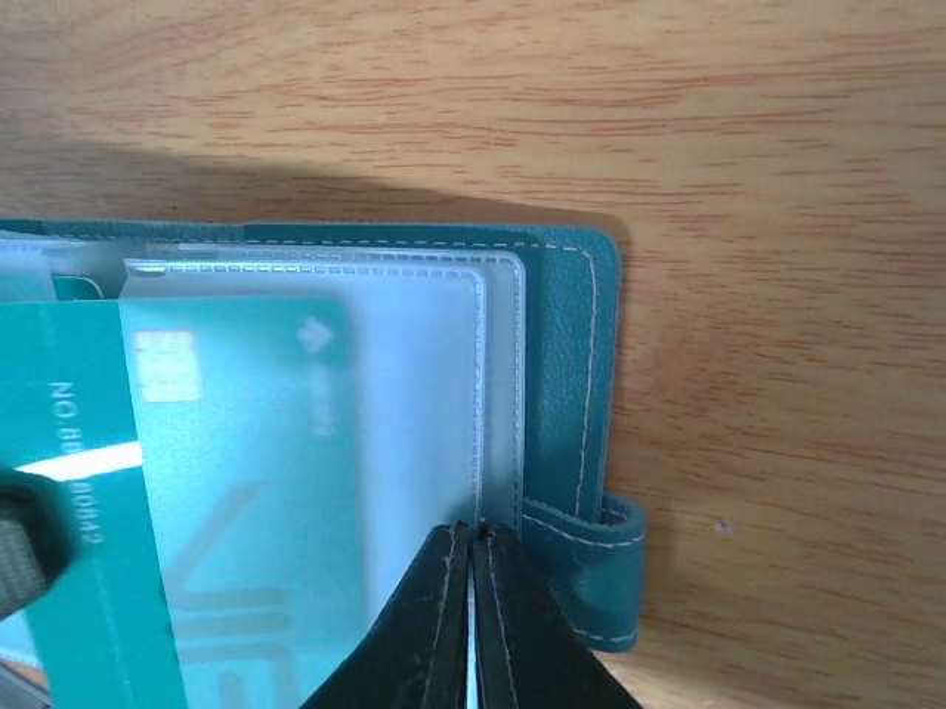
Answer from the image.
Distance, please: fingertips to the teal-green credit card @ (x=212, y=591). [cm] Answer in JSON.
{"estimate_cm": 4.3}
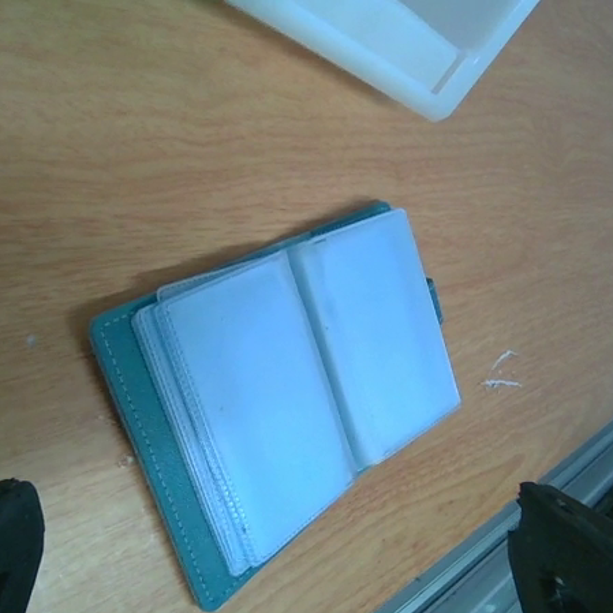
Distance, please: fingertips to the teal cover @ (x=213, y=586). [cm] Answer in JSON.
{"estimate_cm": 9.5}
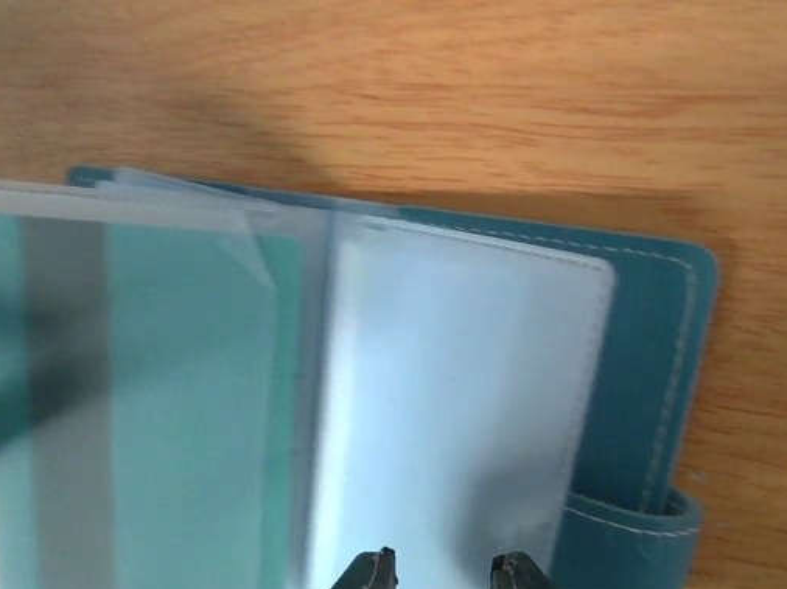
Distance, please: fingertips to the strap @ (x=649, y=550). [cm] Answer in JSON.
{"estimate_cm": 3.2}
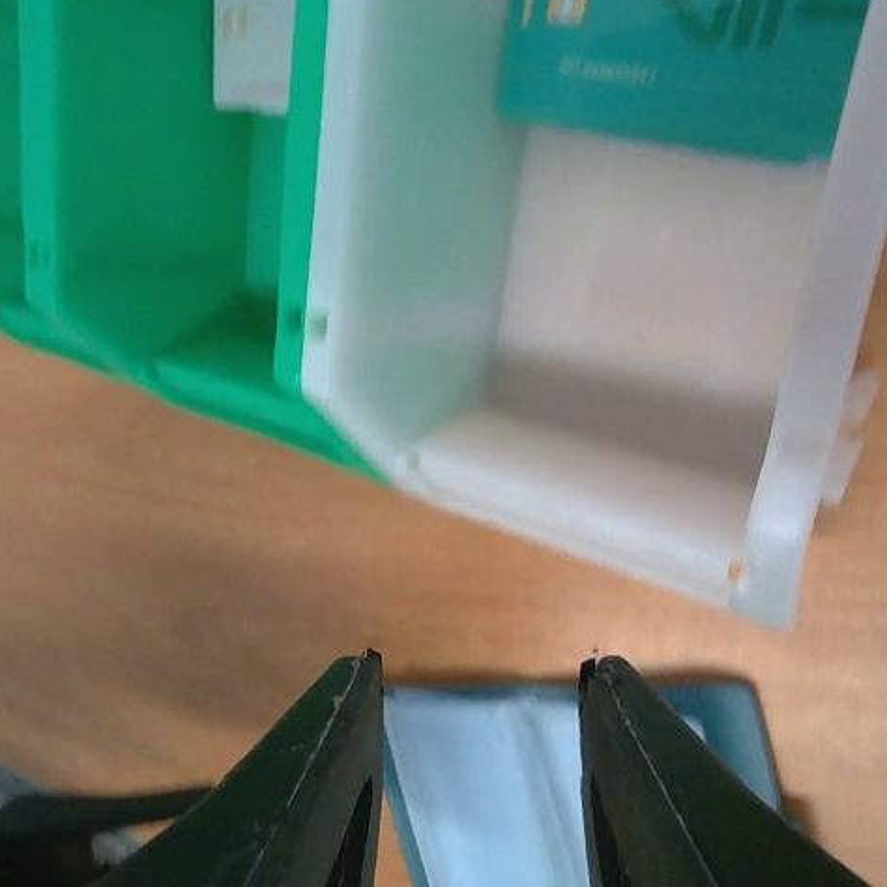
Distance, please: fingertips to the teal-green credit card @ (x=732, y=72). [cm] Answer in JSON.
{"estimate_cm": 15.4}
